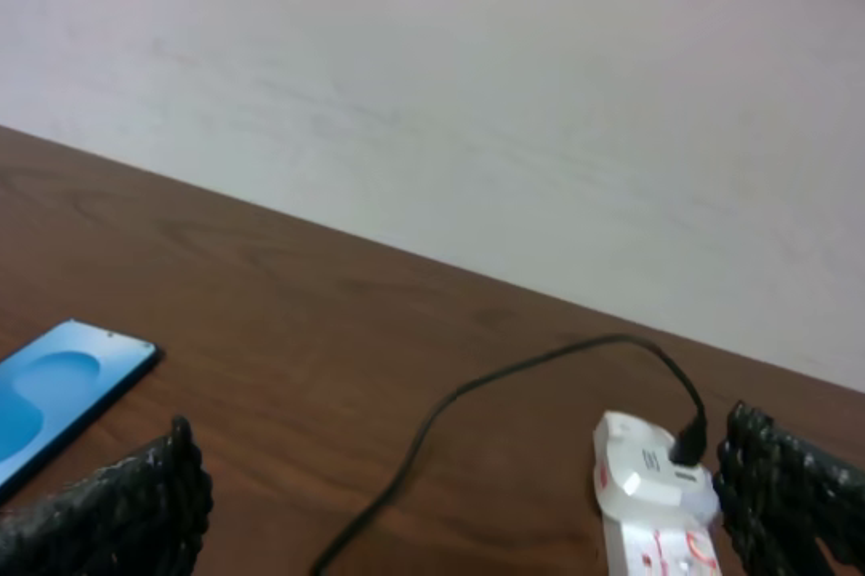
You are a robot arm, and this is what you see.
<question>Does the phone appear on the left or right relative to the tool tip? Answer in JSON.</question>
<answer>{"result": "left"}</answer>
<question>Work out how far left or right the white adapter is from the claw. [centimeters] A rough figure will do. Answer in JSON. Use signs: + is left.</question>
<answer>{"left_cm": -12}</answer>
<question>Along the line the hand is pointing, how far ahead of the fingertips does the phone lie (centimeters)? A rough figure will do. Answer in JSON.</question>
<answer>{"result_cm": 18}</answer>
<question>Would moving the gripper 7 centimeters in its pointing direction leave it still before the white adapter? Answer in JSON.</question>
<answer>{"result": true}</answer>
